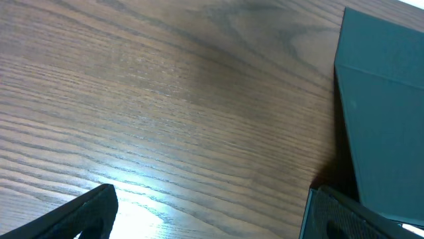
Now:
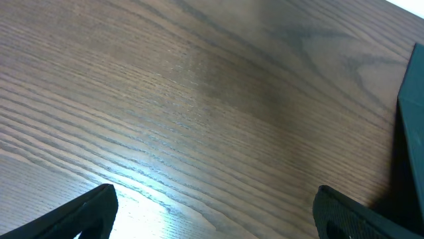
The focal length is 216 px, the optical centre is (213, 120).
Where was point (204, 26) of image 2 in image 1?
[122, 15]
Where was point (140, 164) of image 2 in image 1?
[74, 168]
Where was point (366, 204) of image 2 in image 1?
[315, 174]
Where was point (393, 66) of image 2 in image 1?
[326, 33]
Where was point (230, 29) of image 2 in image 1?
[150, 15]
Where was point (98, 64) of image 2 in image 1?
[10, 68]
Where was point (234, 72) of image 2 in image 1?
[161, 59]
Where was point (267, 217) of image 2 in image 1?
[216, 202]
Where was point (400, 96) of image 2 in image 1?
[336, 63]
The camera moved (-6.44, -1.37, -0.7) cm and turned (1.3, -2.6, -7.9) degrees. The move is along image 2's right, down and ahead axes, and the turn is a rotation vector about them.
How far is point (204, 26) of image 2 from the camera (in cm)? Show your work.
In image 1: (122, 15)
Lens distortion: small
Corrected for the turn = (122, 15) rotated by (-1.3, 2.6, 7.9) degrees = (149, 12)
Disparity in x = 149 - 204 = -55 px
Pixels from centre = 149 - 213 = -64 px
Depth = (focal length · move right - pixels from centre · move ahead) / disparity = (216 · (-6.44) - (-64) · (-0.7)) / (-55) = (-1391.04 - 44.8) / (-55) = -1435.84 / (-55) = 26.1 cm
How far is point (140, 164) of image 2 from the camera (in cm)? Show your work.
In image 1: (74, 168)
Lens distortion: small
Corrected for the turn = (74, 168) rotated by (-1.3, 2.6, 7.9) degrees = (81, 153)
Disparity in x = 81 - 140 = -59 px
Pixels from centre = 81 - 213 = -132 px
Depth = (focal length · move right - pixels from centre · move ahead) / disparity = (216 · (-6.44) - (-132) · (-0.7)) / (-59) = (-1391.04 - 92.4) / (-59) = -1483.44 / (-59) = 25.1 cm
